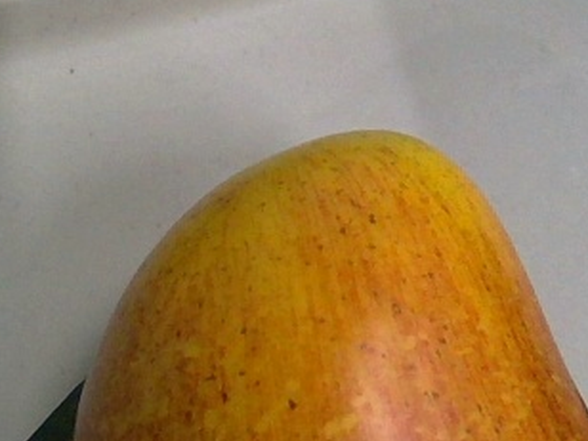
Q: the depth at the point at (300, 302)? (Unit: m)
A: The depth is 0.069 metres.
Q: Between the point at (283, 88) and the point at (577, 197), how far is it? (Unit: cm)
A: About 5.2 centimetres, straight-line.
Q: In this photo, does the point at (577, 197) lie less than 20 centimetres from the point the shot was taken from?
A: Yes
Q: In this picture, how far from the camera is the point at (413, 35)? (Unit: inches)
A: That's 5.2 inches.
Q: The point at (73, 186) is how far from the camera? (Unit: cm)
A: I'd say 12.7 centimetres.
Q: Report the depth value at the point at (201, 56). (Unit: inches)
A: It's roughly 5.2 inches from the lens.
